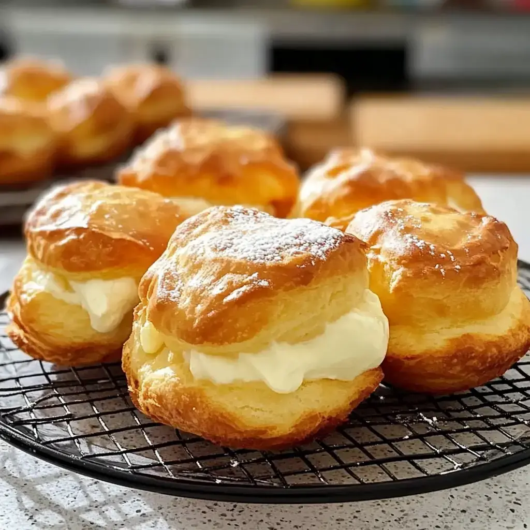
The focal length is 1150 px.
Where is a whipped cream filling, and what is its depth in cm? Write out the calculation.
Pixel: (299, 359)
Opposite edges: (148, 353), (388, 340)
Span in pixels = sqrt((388 - 148)^2 + (353 - 340)^2) = 240 px
Physical span ≈ 7.0 cm
Distance from the camera = focal length * physical span / span in pixels = 1150 * 7.0 / 240 = 33.5 cm
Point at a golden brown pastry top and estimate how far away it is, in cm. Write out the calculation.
Pixel: (243, 273)
Opposite edges: (142, 300), (360, 241)
Span in pixels = sqrt((360 - 142)^2 + (300 - 241)^2) = 226 px
Physical span ≈ 6.6 cm
Distance from the camera = focal length * physical span / span in pixels = 1150 * 6.6 / 226 = 33.6 cm
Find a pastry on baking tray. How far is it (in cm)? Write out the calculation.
Pixel: (256, 329)
Opposite edges: (122, 358), (379, 306)
Span in pixels = sqrt((379 - 122)^2 + (358 - 306)^2) = 262 px
Physical span ≈ 7.6 cm
Distance from the camera = focal length * physical span / span in pixels = 1150 * 7.6 / 262 = 33.4 cm
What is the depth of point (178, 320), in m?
0.332
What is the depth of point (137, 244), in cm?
38.0
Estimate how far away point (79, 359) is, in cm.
38.4
